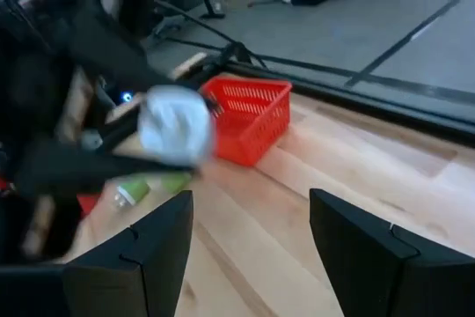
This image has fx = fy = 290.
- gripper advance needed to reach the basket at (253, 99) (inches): 12.7
